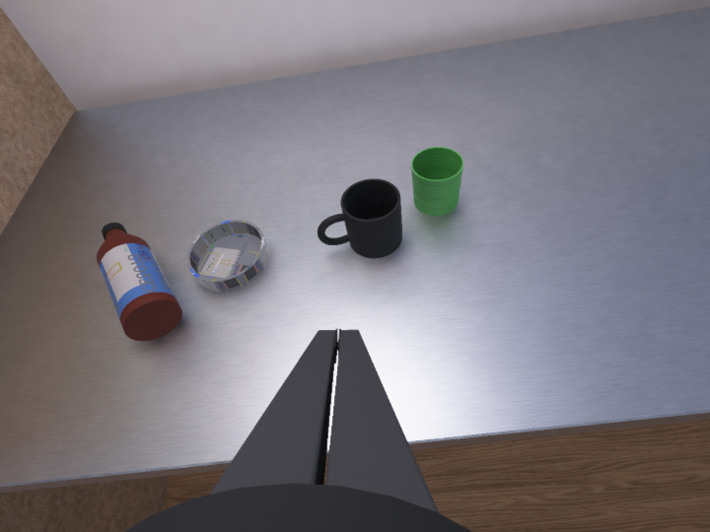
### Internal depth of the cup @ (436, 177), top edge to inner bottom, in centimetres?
6

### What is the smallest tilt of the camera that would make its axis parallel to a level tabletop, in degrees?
53

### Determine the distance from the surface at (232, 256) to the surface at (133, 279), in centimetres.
13

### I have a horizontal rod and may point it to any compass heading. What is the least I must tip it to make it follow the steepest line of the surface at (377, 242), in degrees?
89

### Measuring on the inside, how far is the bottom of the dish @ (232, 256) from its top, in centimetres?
2

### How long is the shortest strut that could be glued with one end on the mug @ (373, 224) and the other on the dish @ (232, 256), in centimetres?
8

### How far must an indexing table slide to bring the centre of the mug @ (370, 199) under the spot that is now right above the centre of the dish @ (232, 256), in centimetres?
20

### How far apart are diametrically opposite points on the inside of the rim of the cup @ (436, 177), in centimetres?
6

